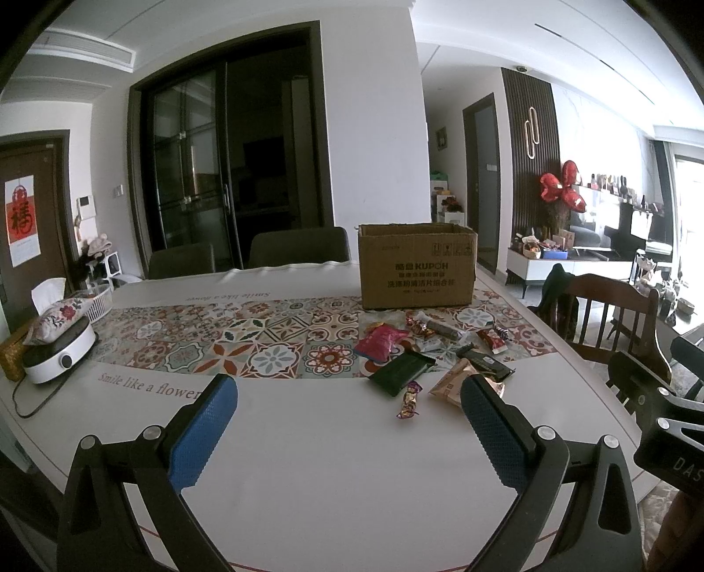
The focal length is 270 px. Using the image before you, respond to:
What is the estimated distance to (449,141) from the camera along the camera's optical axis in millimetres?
3485

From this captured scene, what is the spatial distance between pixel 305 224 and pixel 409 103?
1.06m

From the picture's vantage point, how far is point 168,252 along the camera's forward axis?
0.95m

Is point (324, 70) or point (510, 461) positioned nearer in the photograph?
point (510, 461)

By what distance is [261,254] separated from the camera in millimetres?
954

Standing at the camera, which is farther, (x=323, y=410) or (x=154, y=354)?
(x=154, y=354)

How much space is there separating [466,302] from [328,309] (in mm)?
291

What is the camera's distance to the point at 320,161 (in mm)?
1447

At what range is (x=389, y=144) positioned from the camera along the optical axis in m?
1.40

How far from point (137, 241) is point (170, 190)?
48.6 cm

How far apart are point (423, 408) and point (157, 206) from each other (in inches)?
87.07

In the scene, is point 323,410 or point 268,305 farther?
point 268,305

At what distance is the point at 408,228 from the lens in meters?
0.61

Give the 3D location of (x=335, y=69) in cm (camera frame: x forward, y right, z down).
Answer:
(119.4, -8.2, -138.1)

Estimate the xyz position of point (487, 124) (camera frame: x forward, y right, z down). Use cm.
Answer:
(242.0, 165.2, -207.8)

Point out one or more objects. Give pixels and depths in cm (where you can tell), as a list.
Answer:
- small purple-and-gold candy (409, 399): 29.1 cm
- pink bag (380, 342): 40.6 cm
- white basket (98, 301)
- cardboard box (415, 268): 50.2 cm
- floral tissue pouch (57, 315)
- white round appliance (59, 356)

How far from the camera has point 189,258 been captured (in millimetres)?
945

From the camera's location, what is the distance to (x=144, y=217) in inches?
63.36
